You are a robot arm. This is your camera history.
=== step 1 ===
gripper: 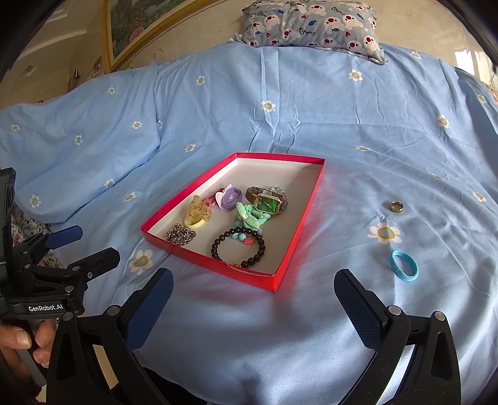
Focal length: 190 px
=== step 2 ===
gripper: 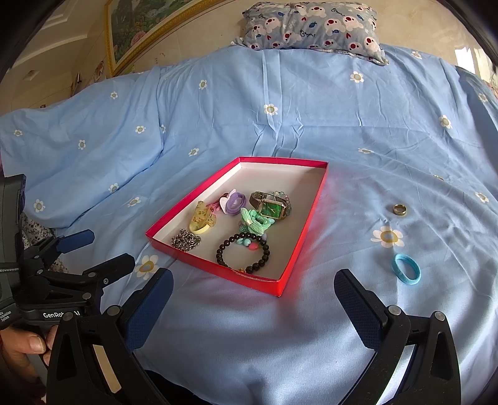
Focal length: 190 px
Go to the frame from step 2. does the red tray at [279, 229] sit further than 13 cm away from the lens yes
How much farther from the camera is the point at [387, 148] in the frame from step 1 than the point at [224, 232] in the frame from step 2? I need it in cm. 11.4 cm
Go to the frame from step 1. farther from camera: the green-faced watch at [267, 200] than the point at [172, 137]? no
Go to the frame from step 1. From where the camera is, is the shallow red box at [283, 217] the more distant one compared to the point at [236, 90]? no
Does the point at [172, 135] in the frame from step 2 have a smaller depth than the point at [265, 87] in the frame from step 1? no
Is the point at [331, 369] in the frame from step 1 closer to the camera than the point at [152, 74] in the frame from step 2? yes
